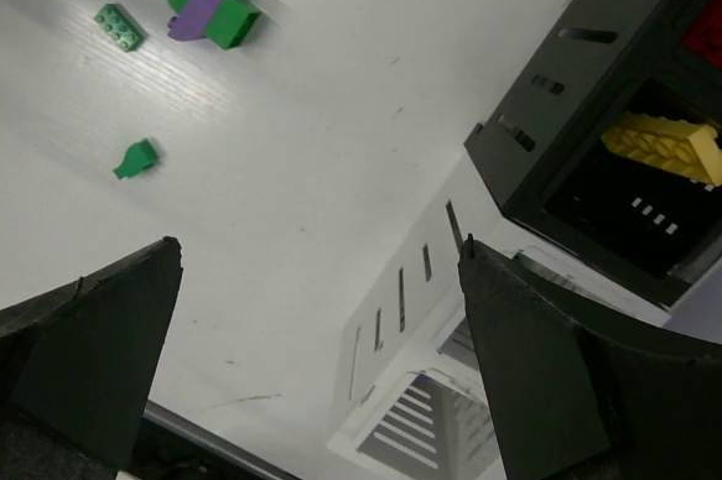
Input: Which way do you tap the small green lego brick seen at (112, 19), left or right in this view, to close the gap between it and the yellow lego seen at (681, 149)?
Output: Right
Input: If the camera photo were rotated 360 degrees, which side of the yellow lego seen at (681, 149) would the small green lego brick seen at (112, 19) appear on: right or left?
Output: Left
Input: If this photo were flipped upside down, would the small green lego brick seen at (112, 19) appear above the yellow lego seen at (681, 149)?
Output: No
